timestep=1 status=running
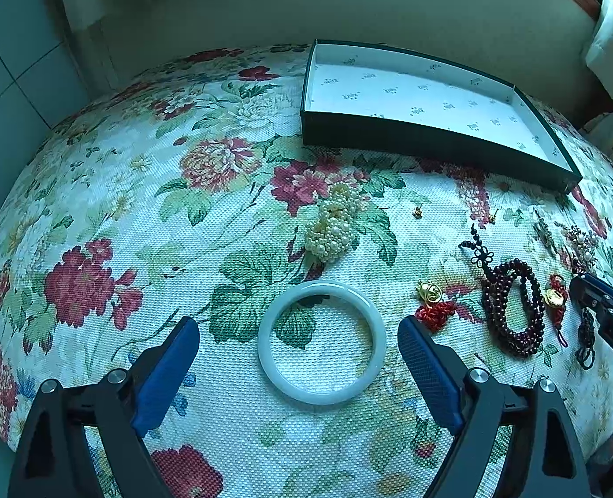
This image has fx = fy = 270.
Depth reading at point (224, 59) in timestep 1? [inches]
15.0 in
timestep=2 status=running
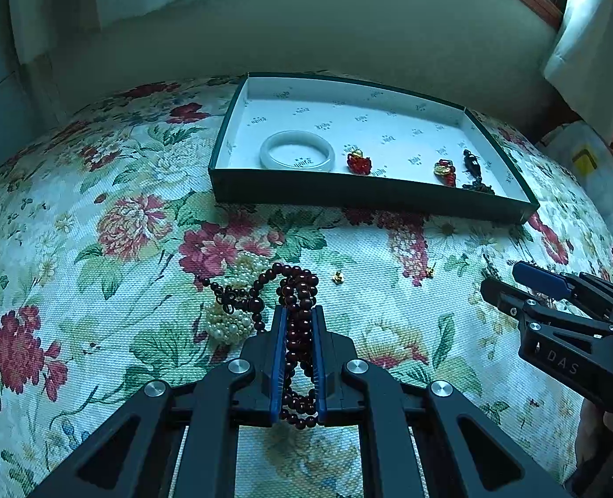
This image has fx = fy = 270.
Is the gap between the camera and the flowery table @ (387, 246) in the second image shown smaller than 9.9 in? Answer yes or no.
Yes
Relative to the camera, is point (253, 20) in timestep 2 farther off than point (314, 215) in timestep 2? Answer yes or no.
Yes
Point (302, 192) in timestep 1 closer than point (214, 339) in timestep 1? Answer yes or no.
No
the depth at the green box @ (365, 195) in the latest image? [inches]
8.1 in
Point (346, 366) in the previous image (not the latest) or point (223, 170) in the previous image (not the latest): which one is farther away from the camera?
Point (223, 170) in the previous image (not the latest)
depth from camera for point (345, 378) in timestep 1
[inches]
5.3 in
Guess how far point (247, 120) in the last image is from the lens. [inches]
11.0 in
